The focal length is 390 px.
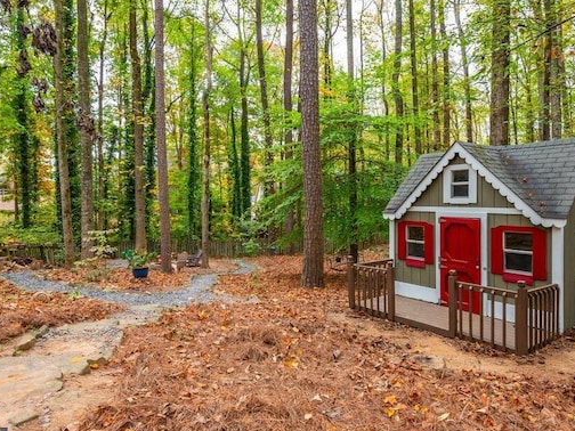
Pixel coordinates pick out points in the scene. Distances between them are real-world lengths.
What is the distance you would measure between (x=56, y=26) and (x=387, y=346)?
43.0 feet

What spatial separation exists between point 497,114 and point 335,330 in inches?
323

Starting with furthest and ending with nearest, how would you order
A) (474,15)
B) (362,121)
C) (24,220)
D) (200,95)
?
(200,95), (24,220), (362,121), (474,15)

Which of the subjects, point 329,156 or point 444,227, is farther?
point 329,156

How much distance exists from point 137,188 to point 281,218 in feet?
21.9

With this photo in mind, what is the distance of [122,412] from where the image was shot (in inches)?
130

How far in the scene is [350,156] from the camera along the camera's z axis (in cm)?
1194

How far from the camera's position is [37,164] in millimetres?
22089

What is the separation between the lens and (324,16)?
20.2 metres

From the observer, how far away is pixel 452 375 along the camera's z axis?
503 centimetres

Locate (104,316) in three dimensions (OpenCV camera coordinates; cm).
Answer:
(-322, 178, 706)

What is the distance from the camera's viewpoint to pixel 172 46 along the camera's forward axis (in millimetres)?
24020

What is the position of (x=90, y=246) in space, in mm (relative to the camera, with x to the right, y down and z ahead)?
(-6726, 1068, 13677)

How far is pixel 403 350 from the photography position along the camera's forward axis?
6.08m

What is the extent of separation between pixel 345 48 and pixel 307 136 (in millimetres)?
18371

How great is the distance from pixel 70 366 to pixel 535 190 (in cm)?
760

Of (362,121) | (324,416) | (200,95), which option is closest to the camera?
(324,416)

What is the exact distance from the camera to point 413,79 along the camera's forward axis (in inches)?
665

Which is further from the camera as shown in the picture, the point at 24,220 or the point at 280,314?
the point at 24,220

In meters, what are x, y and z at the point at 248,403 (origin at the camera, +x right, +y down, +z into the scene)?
(-0.35, 1.67, 3.54)

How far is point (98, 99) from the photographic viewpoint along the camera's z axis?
22.0 meters

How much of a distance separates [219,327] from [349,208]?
6639 mm

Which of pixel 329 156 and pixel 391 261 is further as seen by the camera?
pixel 329 156
